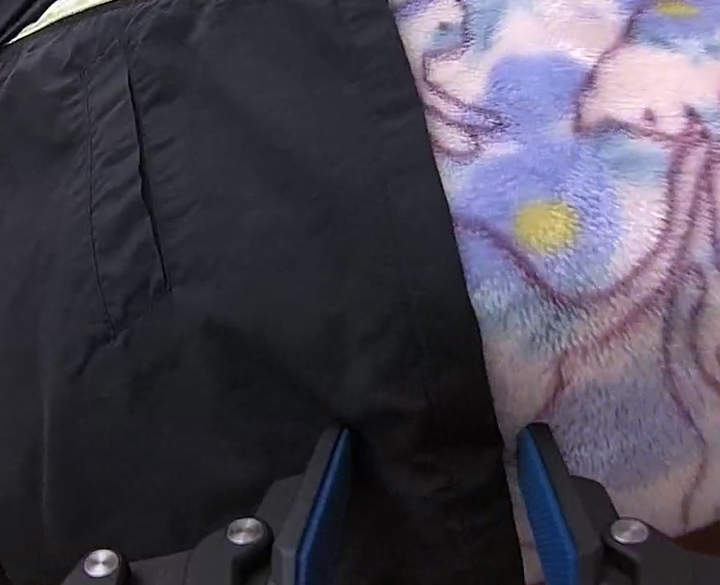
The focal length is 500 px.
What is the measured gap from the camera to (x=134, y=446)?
13.4 cm

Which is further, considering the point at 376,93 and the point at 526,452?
the point at 376,93

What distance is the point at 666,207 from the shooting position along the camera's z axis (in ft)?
0.325

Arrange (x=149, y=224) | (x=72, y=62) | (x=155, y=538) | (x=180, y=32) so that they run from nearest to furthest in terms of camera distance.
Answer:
1. (x=155, y=538)
2. (x=149, y=224)
3. (x=180, y=32)
4. (x=72, y=62)

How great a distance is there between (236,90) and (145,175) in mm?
42

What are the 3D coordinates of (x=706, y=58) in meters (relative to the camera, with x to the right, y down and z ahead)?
(0.097, -0.070, 0.106)

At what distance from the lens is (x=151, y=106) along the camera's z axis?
0.166 metres

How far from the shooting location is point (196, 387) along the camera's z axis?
13.2 centimetres

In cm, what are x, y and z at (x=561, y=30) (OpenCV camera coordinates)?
(5.7, -8.0, 12.5)

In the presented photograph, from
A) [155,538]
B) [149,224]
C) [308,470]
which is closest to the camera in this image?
[308,470]

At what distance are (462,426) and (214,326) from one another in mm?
70

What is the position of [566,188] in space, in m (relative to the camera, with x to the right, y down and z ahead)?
(0.049, -0.025, 0.110)

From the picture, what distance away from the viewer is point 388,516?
0.113 metres

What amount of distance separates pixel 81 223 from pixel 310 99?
0.095m

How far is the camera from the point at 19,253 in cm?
17.2

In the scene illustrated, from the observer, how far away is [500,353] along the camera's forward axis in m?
0.108

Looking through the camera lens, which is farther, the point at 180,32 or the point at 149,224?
the point at 180,32

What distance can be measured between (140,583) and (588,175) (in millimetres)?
127

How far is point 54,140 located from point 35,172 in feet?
0.052

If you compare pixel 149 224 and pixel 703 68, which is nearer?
pixel 703 68

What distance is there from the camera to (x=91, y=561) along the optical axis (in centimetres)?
6.7

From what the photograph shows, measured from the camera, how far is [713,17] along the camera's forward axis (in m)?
0.108

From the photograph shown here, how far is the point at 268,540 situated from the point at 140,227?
0.367ft
